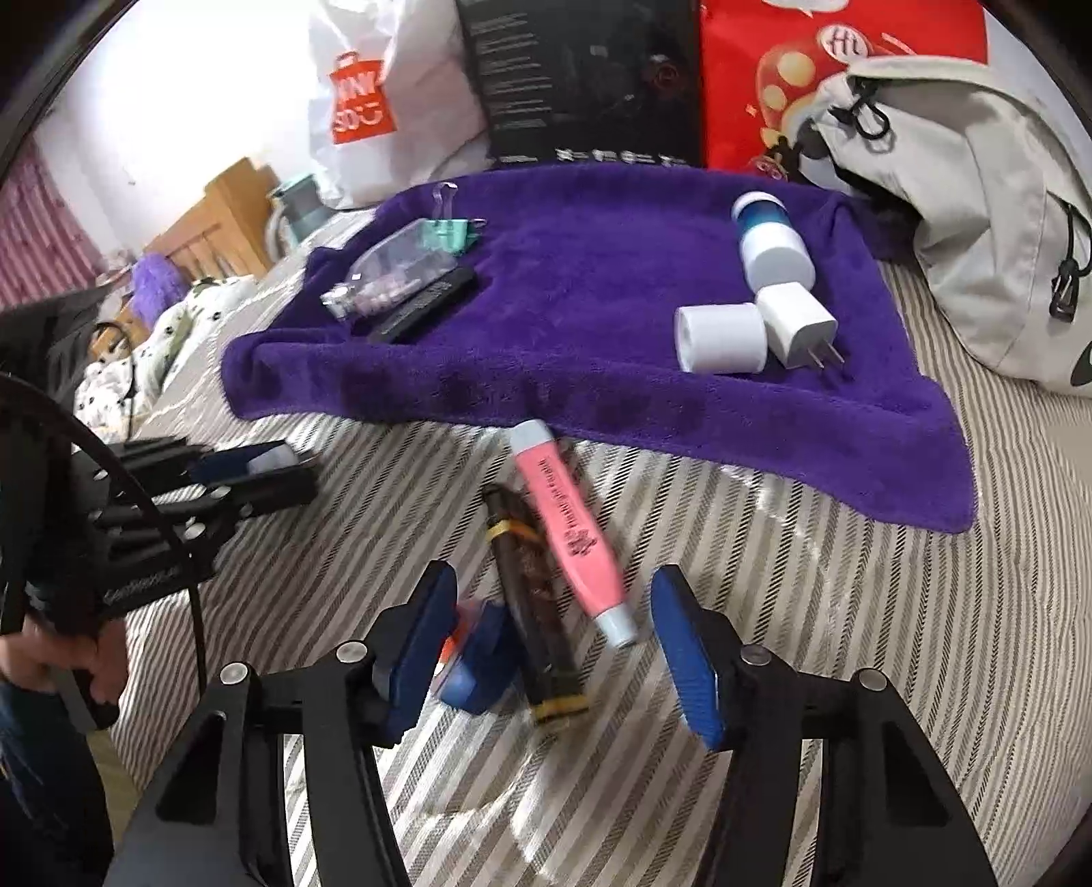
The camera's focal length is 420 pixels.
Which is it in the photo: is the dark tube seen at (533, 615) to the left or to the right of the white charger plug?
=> left
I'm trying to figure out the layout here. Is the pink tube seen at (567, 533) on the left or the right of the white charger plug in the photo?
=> left
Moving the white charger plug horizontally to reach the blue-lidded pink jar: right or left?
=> left
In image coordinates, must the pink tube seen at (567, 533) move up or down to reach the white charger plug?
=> up
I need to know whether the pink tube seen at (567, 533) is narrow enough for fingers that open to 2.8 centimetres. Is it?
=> yes
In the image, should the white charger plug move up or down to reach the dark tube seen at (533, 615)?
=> down
